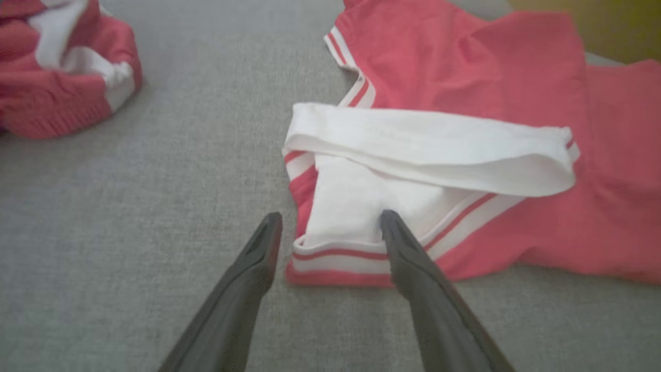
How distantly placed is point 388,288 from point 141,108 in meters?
0.17

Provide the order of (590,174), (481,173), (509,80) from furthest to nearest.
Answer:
(509,80) → (590,174) → (481,173)

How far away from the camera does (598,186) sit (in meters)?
0.14

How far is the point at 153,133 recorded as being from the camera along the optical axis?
0.13m

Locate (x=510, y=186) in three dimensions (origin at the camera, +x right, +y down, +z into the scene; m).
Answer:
(0.081, -0.005, 0.112)

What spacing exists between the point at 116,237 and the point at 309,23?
22.8 cm

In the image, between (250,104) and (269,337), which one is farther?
(250,104)

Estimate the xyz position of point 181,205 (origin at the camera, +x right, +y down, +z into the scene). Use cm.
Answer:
(-7.0, 0.4, 11.7)

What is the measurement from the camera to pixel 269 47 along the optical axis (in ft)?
0.63

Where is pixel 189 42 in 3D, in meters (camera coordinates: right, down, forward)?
(-0.106, -0.116, 0.185)

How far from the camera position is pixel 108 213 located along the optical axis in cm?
11.0

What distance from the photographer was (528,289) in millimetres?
124

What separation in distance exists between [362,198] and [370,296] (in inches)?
1.73

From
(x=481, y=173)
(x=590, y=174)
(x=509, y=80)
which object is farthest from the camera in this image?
(x=509, y=80)

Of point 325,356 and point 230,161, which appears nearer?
point 325,356

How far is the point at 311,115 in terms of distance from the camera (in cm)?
12.2

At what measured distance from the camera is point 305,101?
164mm

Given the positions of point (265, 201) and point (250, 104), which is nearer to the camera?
point (265, 201)

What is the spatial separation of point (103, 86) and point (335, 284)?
14.9cm

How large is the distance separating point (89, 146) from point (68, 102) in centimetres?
2.2

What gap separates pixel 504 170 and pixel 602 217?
3.07 inches

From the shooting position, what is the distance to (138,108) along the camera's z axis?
5.59 inches

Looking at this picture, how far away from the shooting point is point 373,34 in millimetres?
189
